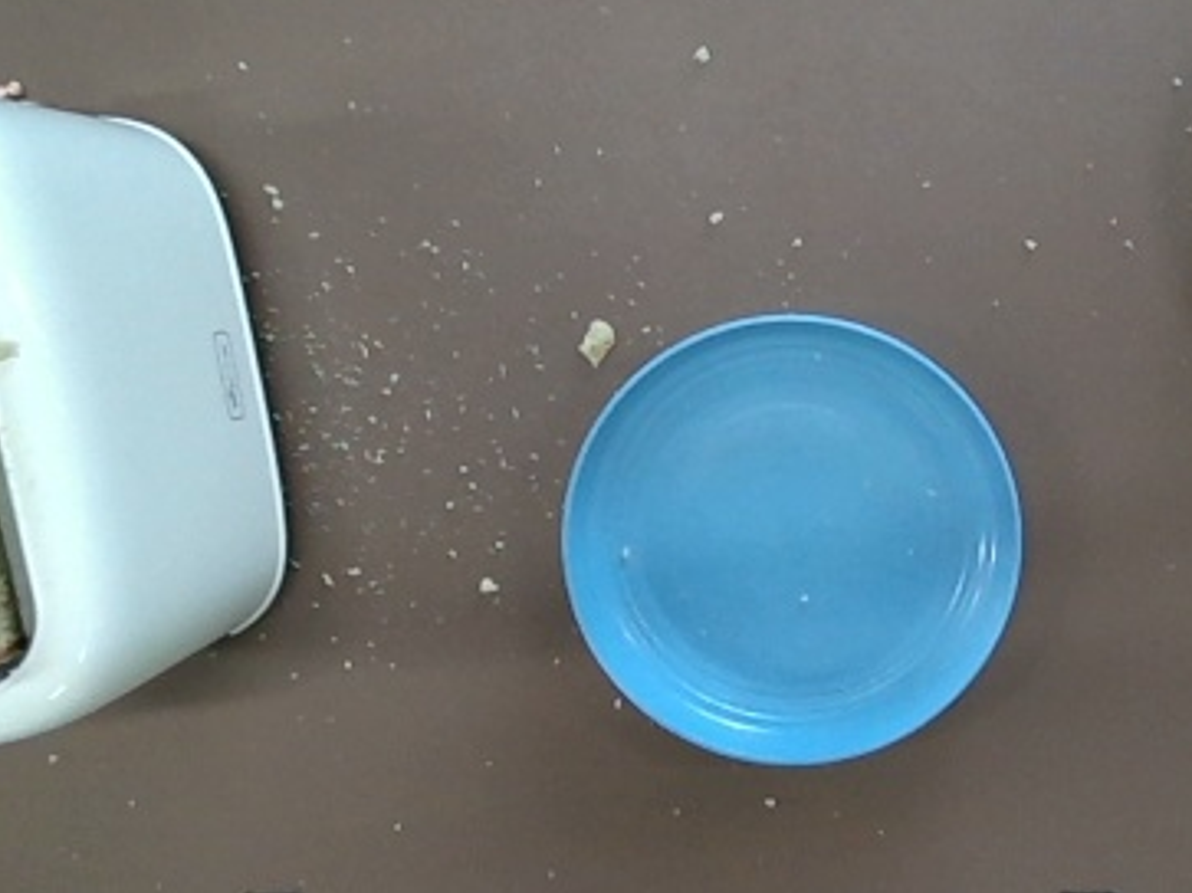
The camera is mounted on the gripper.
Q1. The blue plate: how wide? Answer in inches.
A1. 7.8

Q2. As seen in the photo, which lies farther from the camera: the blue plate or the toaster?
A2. blue plate

